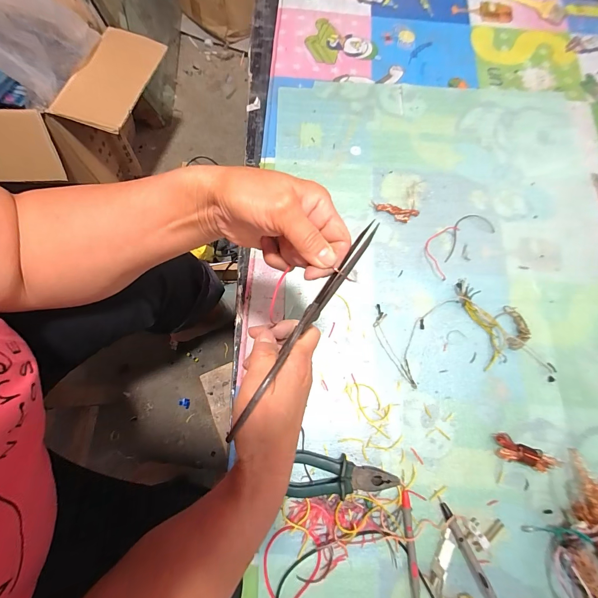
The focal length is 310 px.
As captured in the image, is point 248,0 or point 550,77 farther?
point 248,0

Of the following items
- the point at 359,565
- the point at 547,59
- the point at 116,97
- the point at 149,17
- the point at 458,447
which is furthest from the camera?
the point at 149,17

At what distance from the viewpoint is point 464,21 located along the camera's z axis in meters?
0.688

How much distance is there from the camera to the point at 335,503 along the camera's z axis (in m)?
0.403

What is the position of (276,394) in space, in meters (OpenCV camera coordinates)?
(-0.017, 0.070, 0.228)

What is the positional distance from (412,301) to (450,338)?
7.9cm

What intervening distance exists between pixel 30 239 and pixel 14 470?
0.174 meters

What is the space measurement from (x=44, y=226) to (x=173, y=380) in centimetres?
54.9

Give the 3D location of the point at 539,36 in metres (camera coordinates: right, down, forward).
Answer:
(0.519, -0.565, 0.665)

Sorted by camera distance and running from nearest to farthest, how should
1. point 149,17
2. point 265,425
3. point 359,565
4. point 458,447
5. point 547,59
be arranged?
point 265,425
point 359,565
point 458,447
point 547,59
point 149,17

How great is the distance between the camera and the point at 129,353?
2.384 ft

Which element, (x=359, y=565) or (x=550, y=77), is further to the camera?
(x=550, y=77)

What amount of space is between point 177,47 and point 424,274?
1.146 m

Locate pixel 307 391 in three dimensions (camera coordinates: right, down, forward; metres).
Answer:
(0.007, 0.077, 0.257)

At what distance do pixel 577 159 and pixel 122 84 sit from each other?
0.882 metres

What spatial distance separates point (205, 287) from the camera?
1.709 feet

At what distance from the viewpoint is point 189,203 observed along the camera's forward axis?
0.241m

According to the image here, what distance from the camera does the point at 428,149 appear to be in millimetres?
582

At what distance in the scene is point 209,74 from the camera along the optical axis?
39.79 inches

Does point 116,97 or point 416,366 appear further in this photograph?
point 116,97

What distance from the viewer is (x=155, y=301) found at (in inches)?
14.52

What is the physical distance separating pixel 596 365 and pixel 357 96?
0.628 meters

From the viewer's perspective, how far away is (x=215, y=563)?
21.4 cm
